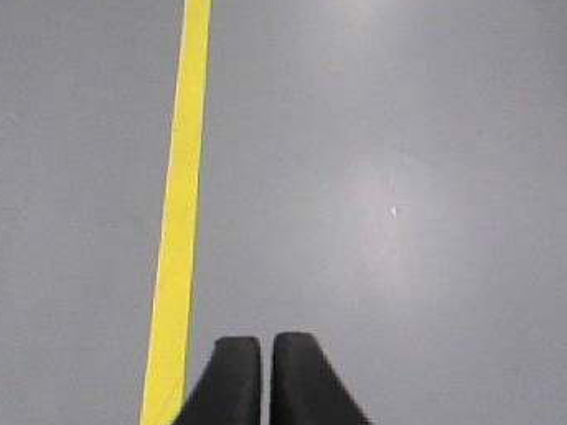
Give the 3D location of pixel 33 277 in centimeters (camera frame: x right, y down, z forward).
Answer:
(-38.5, 10.1, 125.5)

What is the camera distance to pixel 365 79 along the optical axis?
160.8 centimetres

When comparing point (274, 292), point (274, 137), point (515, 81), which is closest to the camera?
point (274, 292)

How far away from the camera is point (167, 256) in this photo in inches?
51.18

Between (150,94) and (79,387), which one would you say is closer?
(79,387)

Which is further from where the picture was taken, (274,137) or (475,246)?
(274,137)

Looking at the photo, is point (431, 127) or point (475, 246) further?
point (431, 127)

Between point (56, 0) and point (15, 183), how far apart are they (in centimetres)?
50.9

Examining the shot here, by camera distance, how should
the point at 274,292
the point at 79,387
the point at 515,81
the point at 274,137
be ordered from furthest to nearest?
1. the point at 515,81
2. the point at 274,137
3. the point at 274,292
4. the point at 79,387

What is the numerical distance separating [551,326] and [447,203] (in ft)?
0.892

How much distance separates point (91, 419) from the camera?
1.119 meters

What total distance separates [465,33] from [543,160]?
370 mm

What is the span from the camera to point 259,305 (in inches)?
49.39

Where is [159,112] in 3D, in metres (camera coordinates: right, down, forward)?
(-0.231, -0.186, 1.504)

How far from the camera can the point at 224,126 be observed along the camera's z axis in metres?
1.495

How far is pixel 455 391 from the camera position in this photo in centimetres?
119.2

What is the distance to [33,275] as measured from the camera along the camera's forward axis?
4.118 ft

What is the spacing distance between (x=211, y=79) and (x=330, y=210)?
0.383m

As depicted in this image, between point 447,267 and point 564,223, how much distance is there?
0.792ft

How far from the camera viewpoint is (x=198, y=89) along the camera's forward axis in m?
1.554

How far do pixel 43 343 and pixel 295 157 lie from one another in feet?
1.789

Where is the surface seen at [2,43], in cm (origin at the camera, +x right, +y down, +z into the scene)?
(-55.3, -33.4, 159.2)

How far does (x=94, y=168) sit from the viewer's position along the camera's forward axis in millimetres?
1404
